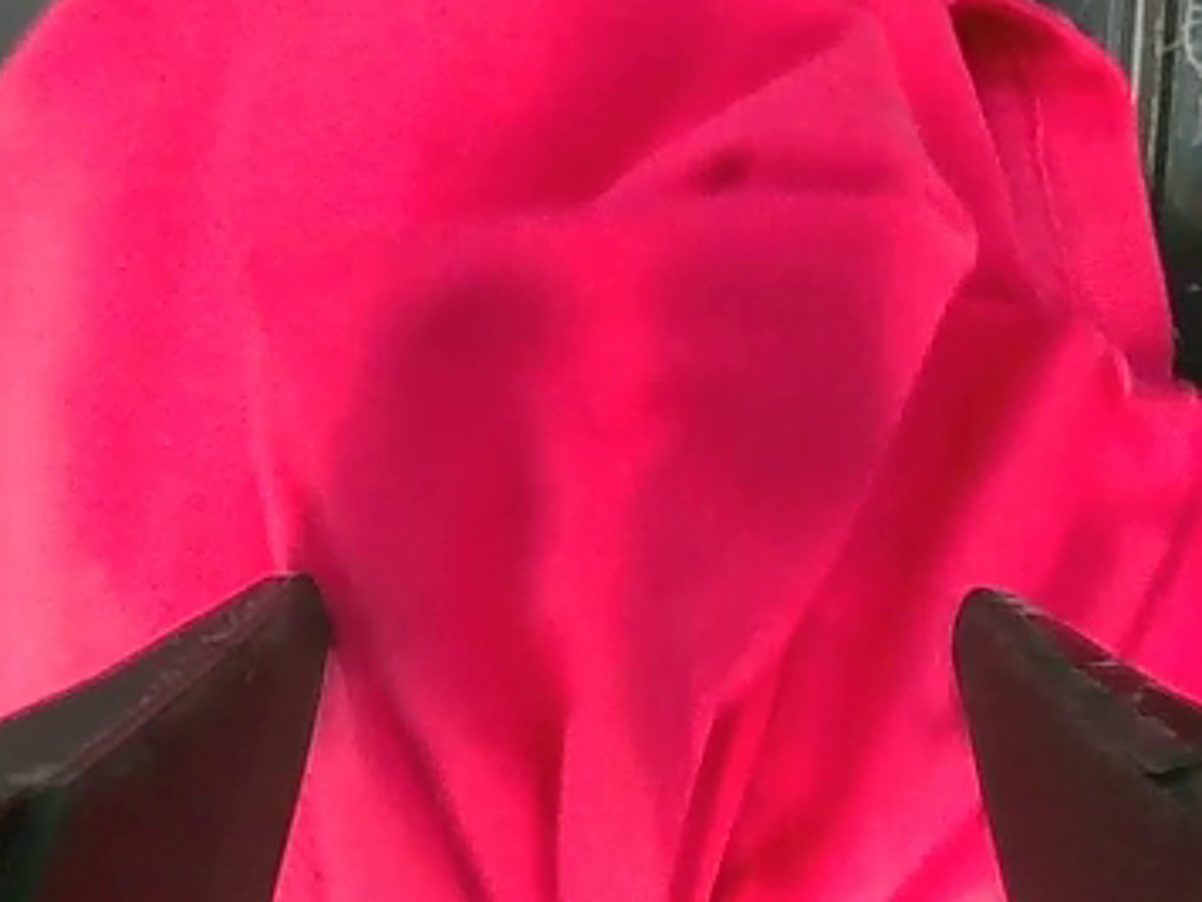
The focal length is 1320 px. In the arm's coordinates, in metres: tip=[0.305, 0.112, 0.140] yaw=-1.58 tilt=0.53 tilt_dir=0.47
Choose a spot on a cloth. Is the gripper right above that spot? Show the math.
Cloth: at (646, 390)
Where the gripper would land: (646, 593)
Offset right in the image ≈ -0.002 m
Offset up in the image ≈ 0.022 m
Image right, in the arm's axes = (cos(yaw), sin(yaw)) = (cos(-1.58), sin(-1.58)) = (-0.009, -1.000)
Image up, in the arm's axes = (-sin(yaw), cos(yaw)) = (1.000, -0.009)
Move = offset right × image right + offset up × image up = -0.002 × (-0.009, -1.000) + 0.022 × (1.000, -0.009) = (0.022, 0.002) m
New position = tip + move = (0.305, 0.112) + (0.022, 0.002) = (0.327, 0.114) m
Length of the move = √(0.022² + 0.002²) = 0.022 m
Lined up (within 0.02 m)? 0.022 ≥ 0.02, so no
